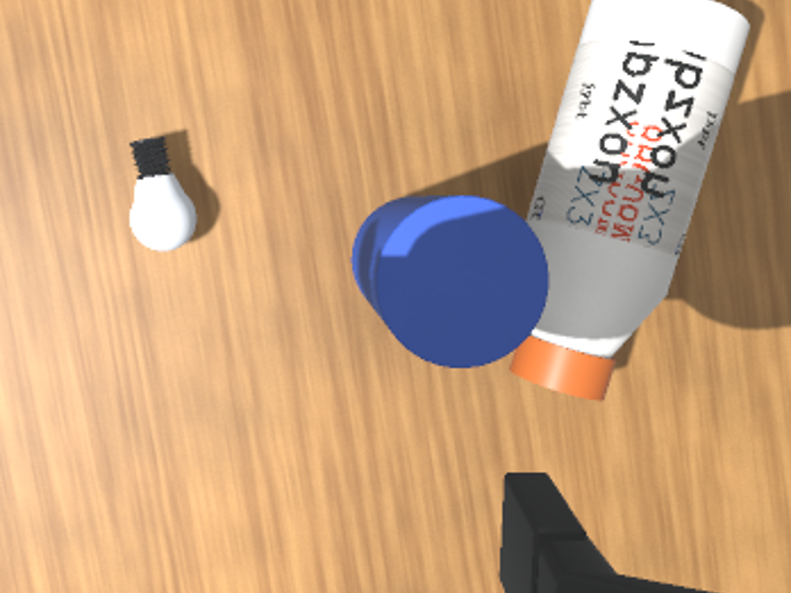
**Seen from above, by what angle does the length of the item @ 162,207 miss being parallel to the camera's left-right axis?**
80°

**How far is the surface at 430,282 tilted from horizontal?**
0°

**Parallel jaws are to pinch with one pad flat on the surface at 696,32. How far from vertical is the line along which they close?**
2°

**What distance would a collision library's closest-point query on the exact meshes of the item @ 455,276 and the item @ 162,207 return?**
5 centimeters

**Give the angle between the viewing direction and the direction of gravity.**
10°

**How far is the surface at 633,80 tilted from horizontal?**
31°

